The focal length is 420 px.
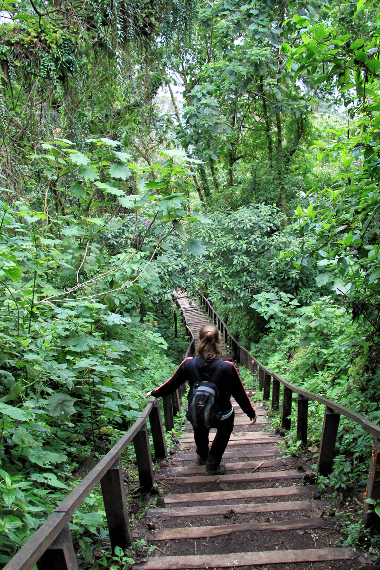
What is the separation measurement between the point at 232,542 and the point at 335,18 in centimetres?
763

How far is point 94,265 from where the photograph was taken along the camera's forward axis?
4.00 metres

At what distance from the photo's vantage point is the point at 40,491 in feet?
8.20

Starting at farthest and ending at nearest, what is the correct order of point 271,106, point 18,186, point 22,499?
point 271,106 > point 18,186 > point 22,499

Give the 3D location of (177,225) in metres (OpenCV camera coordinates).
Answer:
(-0.08, -0.40, 2.78)

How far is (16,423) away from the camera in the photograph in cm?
250

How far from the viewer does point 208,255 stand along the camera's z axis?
35.9 ft

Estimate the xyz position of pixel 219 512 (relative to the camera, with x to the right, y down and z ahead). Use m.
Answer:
(0.23, 1.68, 3.13)

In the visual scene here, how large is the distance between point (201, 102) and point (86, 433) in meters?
7.01

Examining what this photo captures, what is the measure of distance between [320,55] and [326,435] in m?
2.75

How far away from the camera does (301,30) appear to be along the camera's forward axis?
8.95ft

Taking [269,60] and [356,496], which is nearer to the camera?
[356,496]

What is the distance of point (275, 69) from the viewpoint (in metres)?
8.33

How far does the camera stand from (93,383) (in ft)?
12.2

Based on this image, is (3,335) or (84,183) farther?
(84,183)

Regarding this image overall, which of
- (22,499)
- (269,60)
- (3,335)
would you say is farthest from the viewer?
(269,60)

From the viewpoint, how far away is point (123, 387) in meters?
4.62

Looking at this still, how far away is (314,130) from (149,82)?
21.6 ft

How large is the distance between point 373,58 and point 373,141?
61 cm

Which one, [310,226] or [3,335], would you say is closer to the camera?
[3,335]

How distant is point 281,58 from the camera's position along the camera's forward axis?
9.18m

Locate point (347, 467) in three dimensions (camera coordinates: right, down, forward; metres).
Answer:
(1.24, 1.43, 3.22)

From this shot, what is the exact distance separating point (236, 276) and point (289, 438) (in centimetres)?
595
